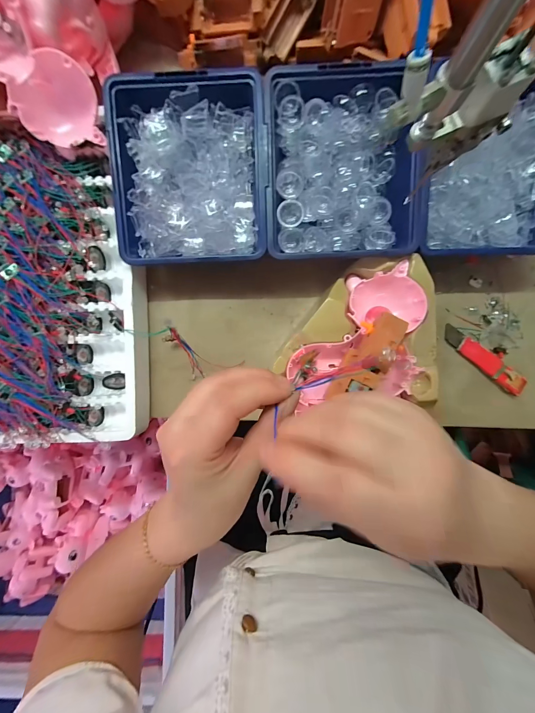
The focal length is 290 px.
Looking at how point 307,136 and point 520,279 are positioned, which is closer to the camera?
point 307,136

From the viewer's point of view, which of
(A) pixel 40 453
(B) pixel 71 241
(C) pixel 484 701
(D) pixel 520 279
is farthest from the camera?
(A) pixel 40 453

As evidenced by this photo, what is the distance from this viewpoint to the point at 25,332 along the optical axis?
0.287 m

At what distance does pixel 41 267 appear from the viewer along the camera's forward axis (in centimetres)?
28.6

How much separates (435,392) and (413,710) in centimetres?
20.8

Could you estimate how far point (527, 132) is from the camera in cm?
26.2

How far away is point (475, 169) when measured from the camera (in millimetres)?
274

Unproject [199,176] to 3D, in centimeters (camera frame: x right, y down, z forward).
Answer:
(-6.6, -17.6, 27.8)

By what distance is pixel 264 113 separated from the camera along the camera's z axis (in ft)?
0.843

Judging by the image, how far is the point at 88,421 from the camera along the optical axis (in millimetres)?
303

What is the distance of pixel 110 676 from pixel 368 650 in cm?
17.9

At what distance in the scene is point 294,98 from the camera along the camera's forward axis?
25.7 centimetres

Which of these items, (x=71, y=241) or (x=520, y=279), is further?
(x=520, y=279)

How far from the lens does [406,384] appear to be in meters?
0.267

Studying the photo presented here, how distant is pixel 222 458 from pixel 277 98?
307mm

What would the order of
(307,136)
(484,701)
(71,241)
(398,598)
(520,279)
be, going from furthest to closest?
(520,279), (71,241), (307,136), (398,598), (484,701)

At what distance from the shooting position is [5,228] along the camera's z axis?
11.11 inches

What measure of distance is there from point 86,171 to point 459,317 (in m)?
0.434

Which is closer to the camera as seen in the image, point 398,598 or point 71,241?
point 398,598

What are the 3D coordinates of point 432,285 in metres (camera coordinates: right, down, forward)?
(0.159, -0.068, 0.275)

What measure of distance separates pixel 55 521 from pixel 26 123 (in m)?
0.830

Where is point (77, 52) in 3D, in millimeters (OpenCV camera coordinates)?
(-184, -294, 276)

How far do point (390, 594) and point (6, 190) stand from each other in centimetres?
49.3
